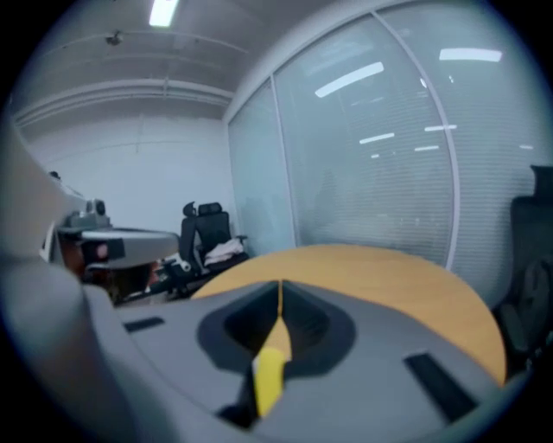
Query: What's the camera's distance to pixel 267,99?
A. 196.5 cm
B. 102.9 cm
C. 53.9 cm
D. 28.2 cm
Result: B
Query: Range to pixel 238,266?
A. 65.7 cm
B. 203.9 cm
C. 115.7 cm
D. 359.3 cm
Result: A
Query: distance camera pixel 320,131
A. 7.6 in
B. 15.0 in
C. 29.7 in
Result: C
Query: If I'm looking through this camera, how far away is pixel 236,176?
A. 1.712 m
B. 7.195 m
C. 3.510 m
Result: A
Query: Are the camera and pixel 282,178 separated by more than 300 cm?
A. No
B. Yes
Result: A
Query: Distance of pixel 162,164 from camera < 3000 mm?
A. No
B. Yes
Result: B
